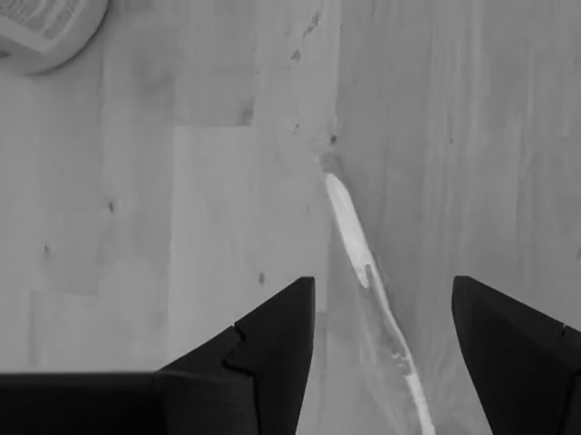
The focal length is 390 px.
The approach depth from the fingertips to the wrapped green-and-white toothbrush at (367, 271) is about 8 cm.
